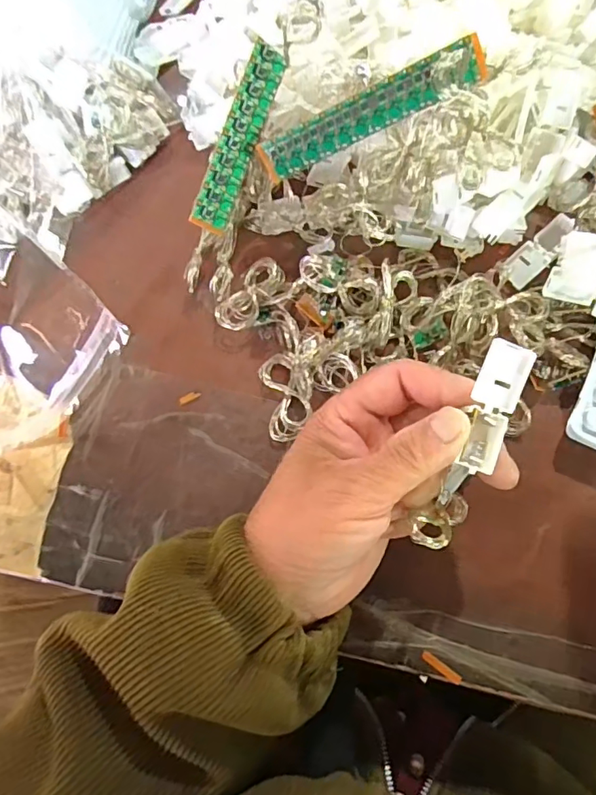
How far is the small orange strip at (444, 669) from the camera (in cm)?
25.1
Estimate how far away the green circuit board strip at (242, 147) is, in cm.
28.2
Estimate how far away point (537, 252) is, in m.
0.31
